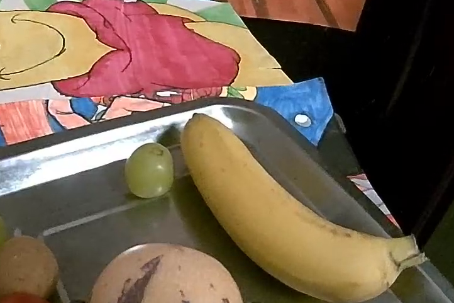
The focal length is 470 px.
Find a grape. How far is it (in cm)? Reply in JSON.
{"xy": [148, 168], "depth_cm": 22.0}
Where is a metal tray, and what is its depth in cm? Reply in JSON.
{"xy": [58, 188], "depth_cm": 23.0}
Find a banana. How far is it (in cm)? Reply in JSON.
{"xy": [330, 262], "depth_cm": 17.2}
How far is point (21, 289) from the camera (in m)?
0.16
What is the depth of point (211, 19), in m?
0.45
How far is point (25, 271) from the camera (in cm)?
16.8
